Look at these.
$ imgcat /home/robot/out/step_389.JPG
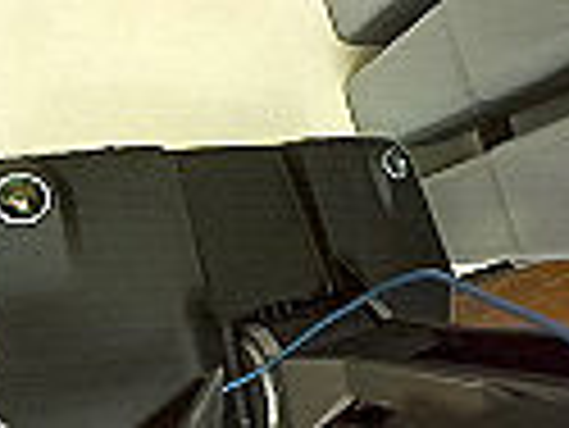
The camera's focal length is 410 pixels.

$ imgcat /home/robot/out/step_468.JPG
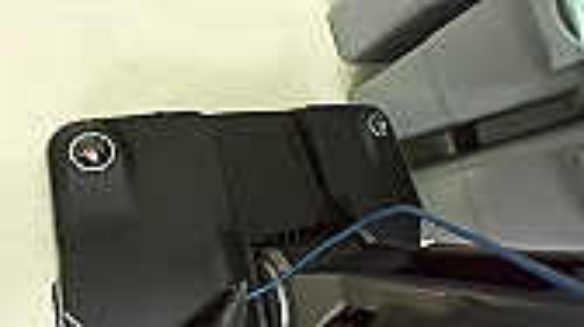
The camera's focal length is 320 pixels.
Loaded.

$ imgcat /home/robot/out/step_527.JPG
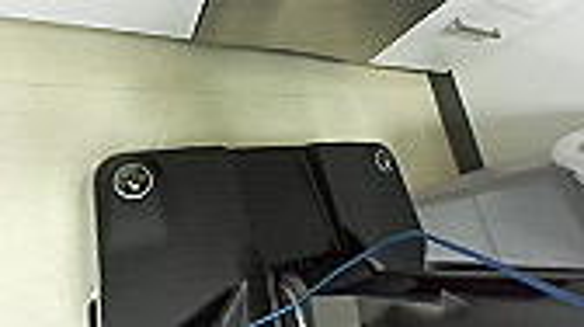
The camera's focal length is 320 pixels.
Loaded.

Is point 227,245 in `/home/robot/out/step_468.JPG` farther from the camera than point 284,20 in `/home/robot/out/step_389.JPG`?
No
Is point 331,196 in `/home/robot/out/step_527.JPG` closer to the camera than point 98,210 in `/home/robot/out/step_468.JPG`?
No
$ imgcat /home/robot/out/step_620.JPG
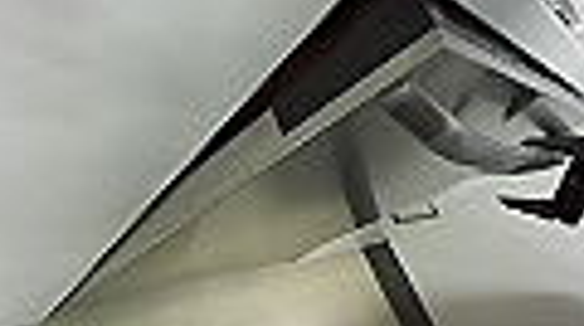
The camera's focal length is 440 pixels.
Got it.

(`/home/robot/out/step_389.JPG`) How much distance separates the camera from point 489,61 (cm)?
About 69.7 cm
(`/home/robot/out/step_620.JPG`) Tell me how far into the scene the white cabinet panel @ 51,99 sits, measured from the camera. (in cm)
About 28.3 cm
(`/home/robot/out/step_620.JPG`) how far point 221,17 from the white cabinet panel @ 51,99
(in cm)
About 12.3 cm
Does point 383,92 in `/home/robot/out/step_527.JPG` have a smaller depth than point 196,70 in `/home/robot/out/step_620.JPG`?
No
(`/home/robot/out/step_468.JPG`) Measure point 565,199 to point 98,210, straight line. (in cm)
About 79.1 cm
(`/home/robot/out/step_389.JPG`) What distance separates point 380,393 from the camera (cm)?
About 29.5 cm
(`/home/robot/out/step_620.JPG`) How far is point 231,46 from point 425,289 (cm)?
About 134.4 cm
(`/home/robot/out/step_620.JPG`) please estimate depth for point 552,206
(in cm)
About 61.8 cm
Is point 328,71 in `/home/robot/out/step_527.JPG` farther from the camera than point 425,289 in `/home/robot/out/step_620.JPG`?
No
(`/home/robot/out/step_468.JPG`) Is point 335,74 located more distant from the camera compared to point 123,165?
Yes
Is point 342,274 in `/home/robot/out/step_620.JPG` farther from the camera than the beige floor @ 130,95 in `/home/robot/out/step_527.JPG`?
Yes
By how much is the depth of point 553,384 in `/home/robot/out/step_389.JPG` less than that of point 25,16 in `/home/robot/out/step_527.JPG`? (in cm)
43.2 cm
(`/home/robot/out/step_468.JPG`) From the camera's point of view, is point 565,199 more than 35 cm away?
Yes
